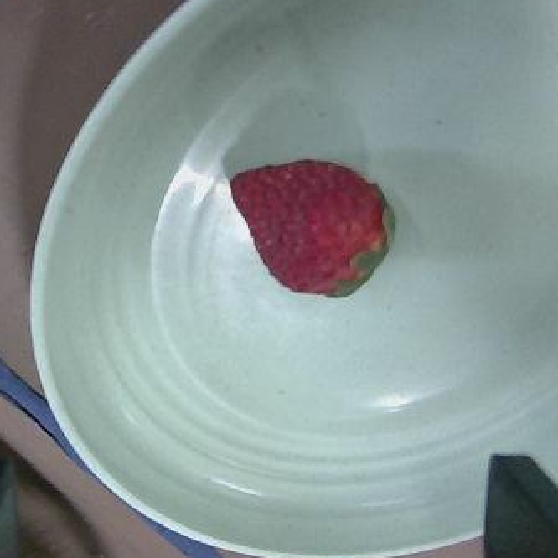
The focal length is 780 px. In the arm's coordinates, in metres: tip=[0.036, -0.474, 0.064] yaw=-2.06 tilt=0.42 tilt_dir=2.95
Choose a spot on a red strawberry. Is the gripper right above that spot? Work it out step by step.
Red strawberry: pixel (320, 222)
Going straight down, the gripper lands at: (212, 306)
Offset right in the image ≈ 0.026 m
Offset up in the image ≈ 0.026 m
Image right, in the arm's axes = (cos(yaw), sin(yaw)) = (cos(-2.06), sin(-2.06)) = (-0.470, -0.883)
Image up, in the arm's axes = (-sin(yaw), cos(yaw)) = (0.883, -0.470)
Move = offset right × image right + offset up × image up = 0.026 × (-0.470, -0.883) + 0.026 × (0.883, -0.470) = (0.011, -0.035) m
Target = tip + move = (0.036, -0.474) + (0.011, -0.035) = (0.047, -0.509) m
Distance to move = √(0.011² + (-0.035)²) = 0.037 m
Lined up (within 0.02 m)? 0.037 ≥ 0.02, so no
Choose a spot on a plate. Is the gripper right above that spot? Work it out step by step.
Plate: pixel (495, 46)
Going straight down, the gripper lands at: (212, 306)
Offset right in the image ≈ 0.063 m
Offset up in the image ≈ 0.064 m
Image right, in the arm's axes = (cos(yaw), sin(yaw)) = (cos(-2.06), sin(-2.06)) = (-0.470, -0.883)
Image up, in the arm's axes = (-sin(yaw), cos(yaw)) = (0.883, -0.470)
Move = offset right × image right + offset up × image up = 0.063 × (-0.470, -0.883) + 0.064 × (0.883, -0.470) = (0.027, -0.086) m
Target = tip + move = (0.036, -0.474) + (0.027, -0.086) = (0.063, -0.560) m
Distance to move = √(0.027² + (-0.086)²) = 0.090 m
Lined up (within 0.02 m)? 0.090 ≥ 0.02, so no
